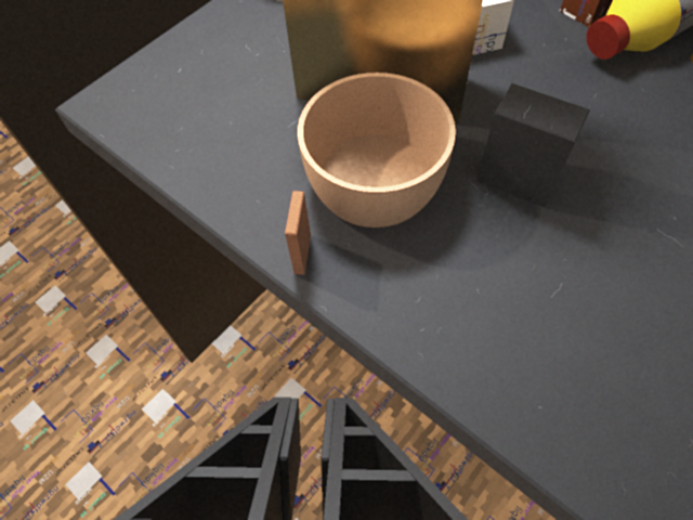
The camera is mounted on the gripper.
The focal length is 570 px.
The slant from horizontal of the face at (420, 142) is 72 degrees.
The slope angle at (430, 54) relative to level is 90 degrees.
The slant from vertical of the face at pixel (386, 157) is 90 degrees.
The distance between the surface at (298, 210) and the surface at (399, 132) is 12.7 centimeters.
